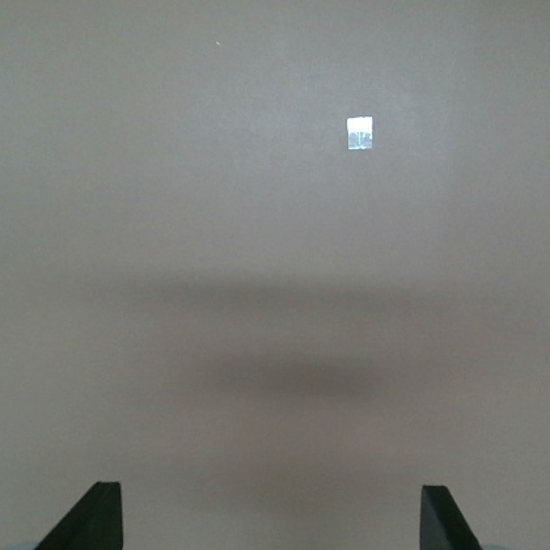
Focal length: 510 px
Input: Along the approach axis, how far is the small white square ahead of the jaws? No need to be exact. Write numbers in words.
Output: Thirty-six centimetres.
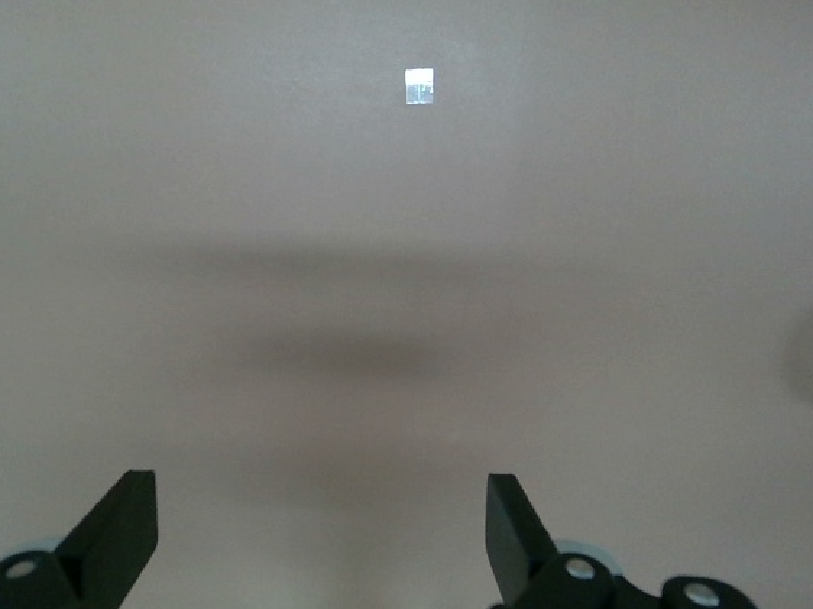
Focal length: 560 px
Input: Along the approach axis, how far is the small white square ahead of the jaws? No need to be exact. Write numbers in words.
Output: Thirty-six centimetres.
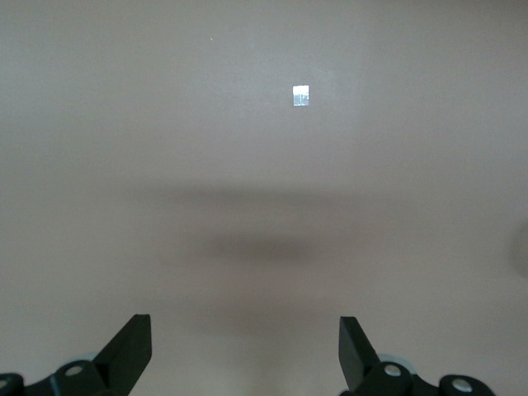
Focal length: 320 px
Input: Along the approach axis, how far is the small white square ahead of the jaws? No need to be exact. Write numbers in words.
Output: Thirty-six centimetres.
